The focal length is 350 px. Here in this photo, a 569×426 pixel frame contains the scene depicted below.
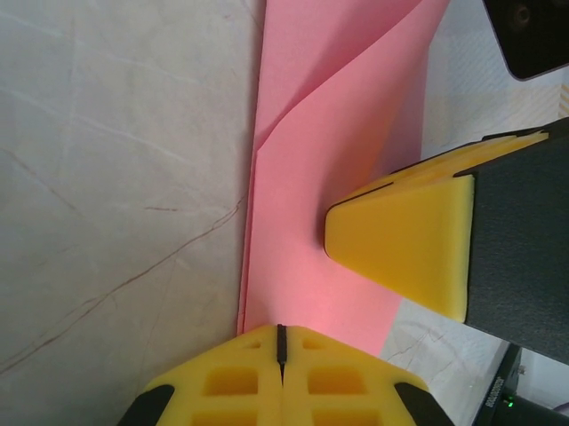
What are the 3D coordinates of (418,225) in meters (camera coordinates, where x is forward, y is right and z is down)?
(0.082, 0.033, 0.003)

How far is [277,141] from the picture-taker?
0.086 m

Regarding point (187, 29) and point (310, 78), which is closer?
point (187, 29)

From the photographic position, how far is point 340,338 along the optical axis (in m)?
0.121

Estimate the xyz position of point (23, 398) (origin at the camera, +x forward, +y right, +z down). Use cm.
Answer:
(5.5, -4.0, 2.9)

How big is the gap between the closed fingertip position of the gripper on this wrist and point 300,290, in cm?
1.6

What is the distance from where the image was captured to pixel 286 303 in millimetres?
96

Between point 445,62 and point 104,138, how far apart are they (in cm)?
15.4

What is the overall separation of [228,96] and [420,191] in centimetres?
4.9

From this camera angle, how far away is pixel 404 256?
0.278 ft

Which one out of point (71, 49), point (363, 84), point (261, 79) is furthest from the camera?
point (363, 84)

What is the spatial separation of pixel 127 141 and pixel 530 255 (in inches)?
3.34

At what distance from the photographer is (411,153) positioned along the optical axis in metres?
0.142

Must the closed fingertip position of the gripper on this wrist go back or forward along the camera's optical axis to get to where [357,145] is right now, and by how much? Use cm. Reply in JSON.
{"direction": "forward", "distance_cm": 1.9}

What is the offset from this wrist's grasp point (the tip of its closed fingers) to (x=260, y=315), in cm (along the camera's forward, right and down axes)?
(-0.3, -0.6, -0.9)

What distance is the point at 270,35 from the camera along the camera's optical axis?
0.080 meters

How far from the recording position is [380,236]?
0.088m

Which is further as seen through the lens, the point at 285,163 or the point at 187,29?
the point at 285,163

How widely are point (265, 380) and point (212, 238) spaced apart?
0.031 metres

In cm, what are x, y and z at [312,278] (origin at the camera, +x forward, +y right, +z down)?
(10.4, 1.0, 1.9)

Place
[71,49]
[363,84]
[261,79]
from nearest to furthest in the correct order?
[71,49] < [261,79] < [363,84]

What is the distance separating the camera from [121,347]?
0.065 metres

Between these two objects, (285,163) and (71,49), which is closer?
(71,49)

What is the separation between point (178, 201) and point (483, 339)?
319 mm

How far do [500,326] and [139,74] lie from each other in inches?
3.62

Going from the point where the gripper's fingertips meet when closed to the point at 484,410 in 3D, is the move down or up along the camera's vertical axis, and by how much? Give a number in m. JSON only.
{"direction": "down", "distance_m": 0.154}

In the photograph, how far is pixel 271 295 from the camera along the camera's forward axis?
9.2 cm
